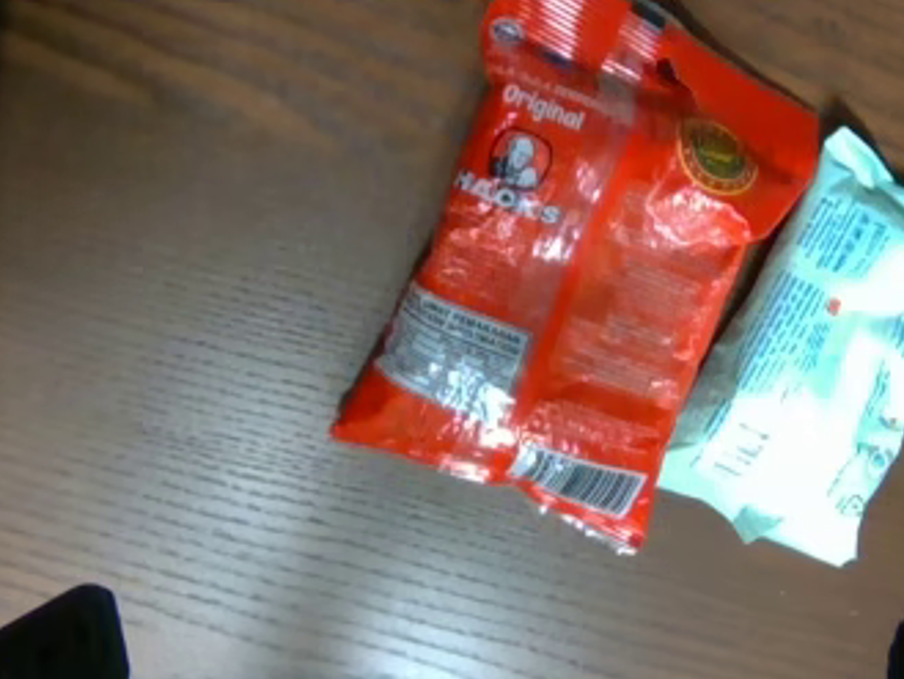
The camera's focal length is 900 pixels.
Does the pale green packet at pixel (x=883, y=295) appear somewhere other than right of the photo's centre?
No.

To centre the pale green packet at pixel (x=883, y=295) in a zoomed-in view, which direction should the view window pan, right or left?
Right.

